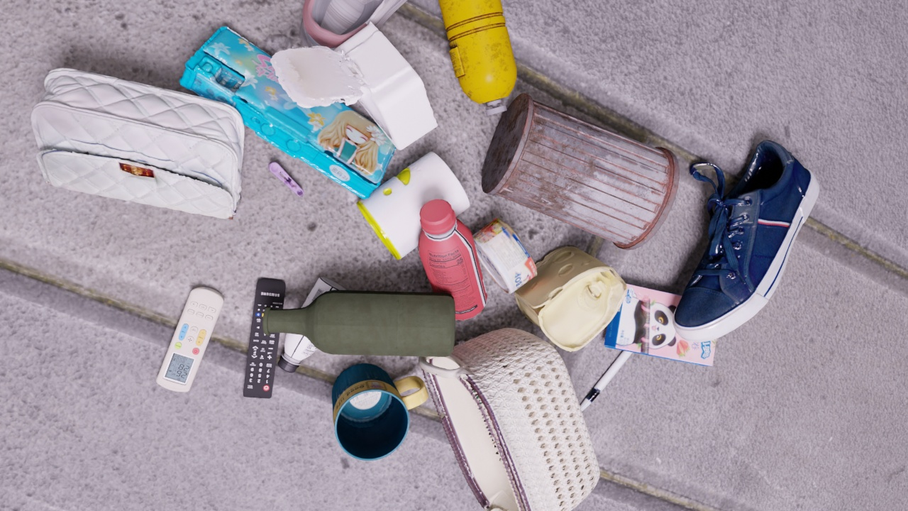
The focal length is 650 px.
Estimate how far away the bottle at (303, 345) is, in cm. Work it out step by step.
Opposite edges: (332, 280), (286, 371)
Physical span ~ 12.0 cm
Apparent span = sqrt((332 - 286)**2 + (371 - 280)**2) = 102 px
Depth = focal length * physical span / apparent span = 650 * 12.0 / 102 = 76.5 cm
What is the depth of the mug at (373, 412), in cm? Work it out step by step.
Opposite edges: (369, 363), (369, 461)
Physical span ~ 11.5 cm
Apparent span = 461 - 363 = 98 px
Depth = focal length * physical span / apparent span = 650 * 11.5 / 98 = 76.3 cm
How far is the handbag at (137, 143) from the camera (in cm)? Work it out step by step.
Opposite edges: (31, 122), (242, 164)
Physical span ~ 21.9 cm
Apparent span = sqrt((242 - 31)**2 + (164 - 122)**2) = 215 px
Depth = focal length * physical span / apparent span = 650 * 21.9 / 215 = 66.2 cm
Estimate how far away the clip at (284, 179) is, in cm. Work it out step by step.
Opposite edges: (270, 163), (302, 195)
Physical span ~ 5.3 cm
Apparent span = sqrt((302 - 270)**2 + (195 - 163)**2) = 45 px
Depth = focal length * physical span / apparent span = 650 * 5.3 / 45 = 76.6 cm
